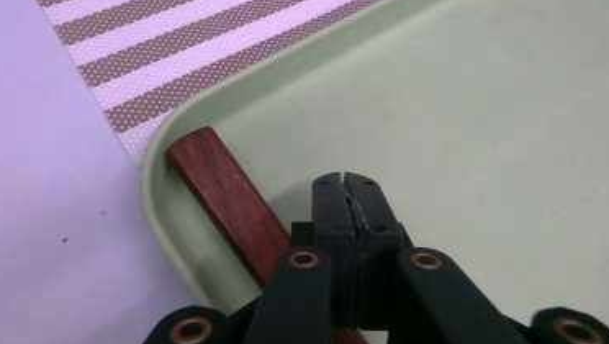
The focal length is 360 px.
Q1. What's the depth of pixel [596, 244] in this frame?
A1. 12.1 centimeters

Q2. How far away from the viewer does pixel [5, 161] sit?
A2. 11.4 centimeters

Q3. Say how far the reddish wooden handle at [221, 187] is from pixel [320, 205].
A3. 3.7 centimeters

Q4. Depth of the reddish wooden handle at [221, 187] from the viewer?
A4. 10.7 centimeters

